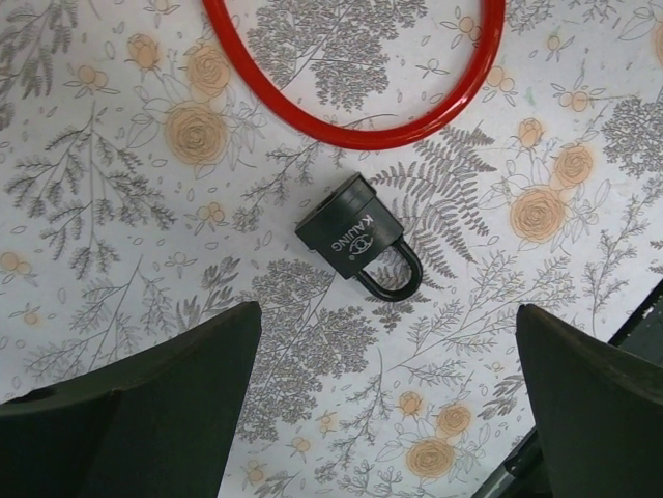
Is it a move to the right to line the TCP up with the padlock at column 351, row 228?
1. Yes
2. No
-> 2.
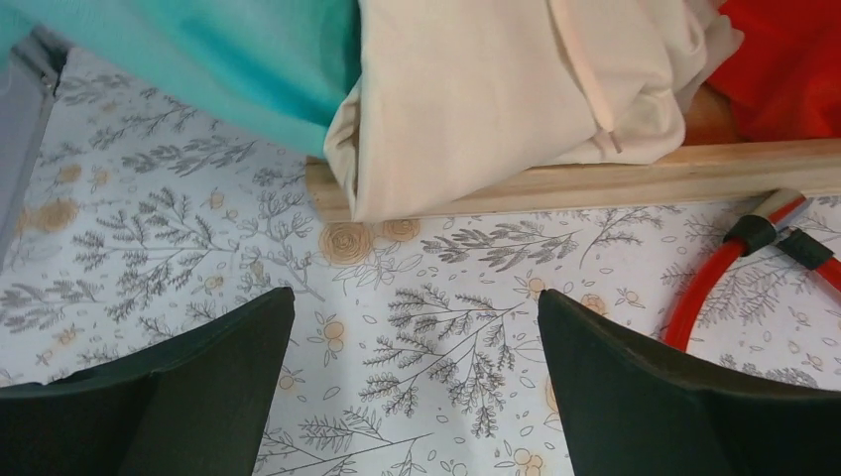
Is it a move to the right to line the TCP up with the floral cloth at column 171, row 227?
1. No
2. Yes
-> 1.
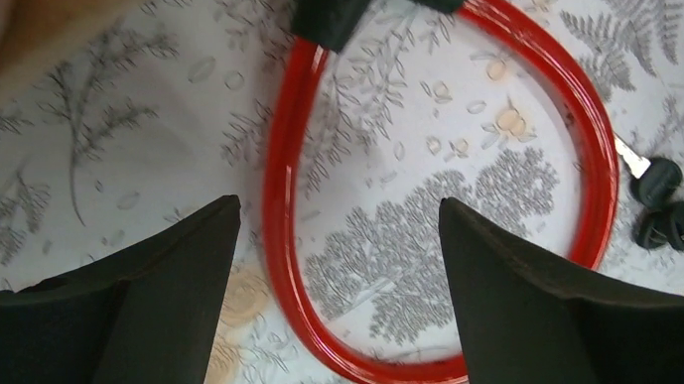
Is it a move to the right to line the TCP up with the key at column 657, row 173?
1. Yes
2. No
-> 1.
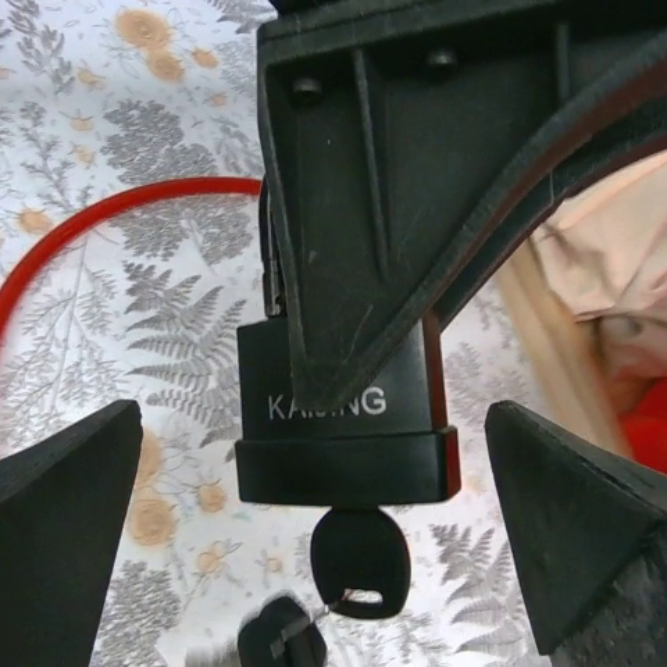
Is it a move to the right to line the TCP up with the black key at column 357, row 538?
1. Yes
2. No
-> 1.
